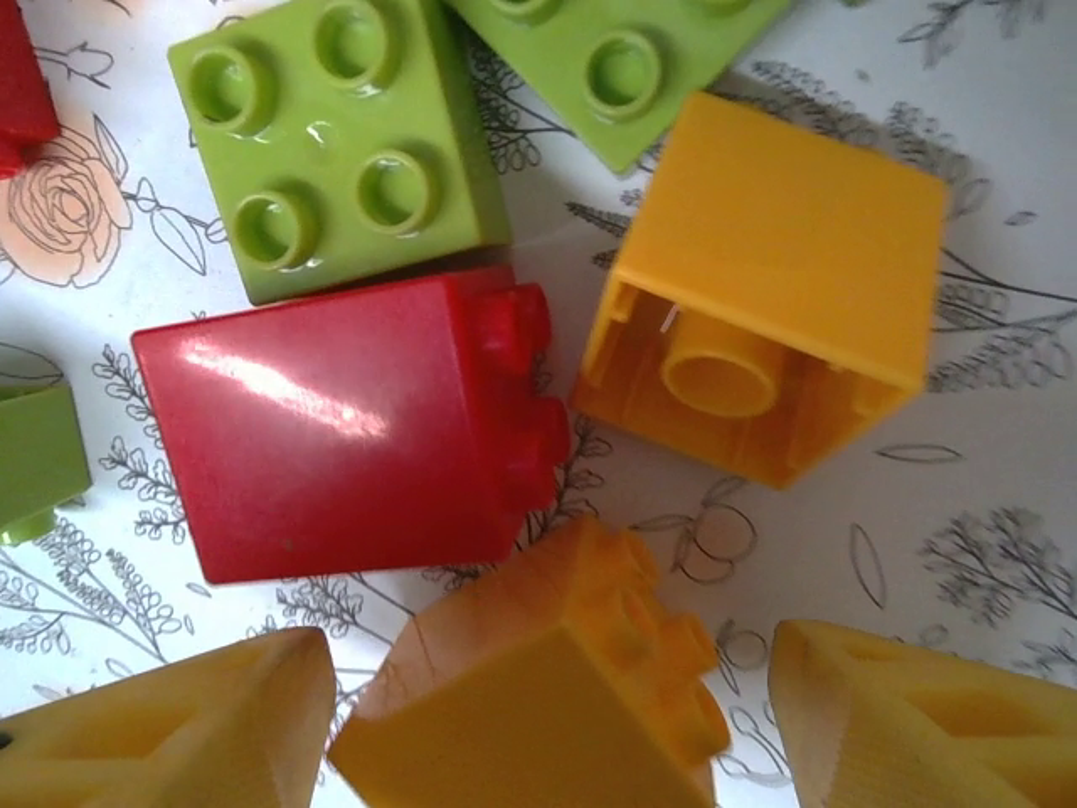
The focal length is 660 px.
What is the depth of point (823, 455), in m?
0.076
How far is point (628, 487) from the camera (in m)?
0.101
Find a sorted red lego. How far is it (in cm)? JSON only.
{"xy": [360, 430], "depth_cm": 7.1}
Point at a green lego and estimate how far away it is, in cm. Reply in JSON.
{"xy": [330, 108], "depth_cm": 7.4}
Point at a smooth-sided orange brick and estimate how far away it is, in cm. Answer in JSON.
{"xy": [761, 332], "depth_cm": 6.3}
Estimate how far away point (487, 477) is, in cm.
7.0
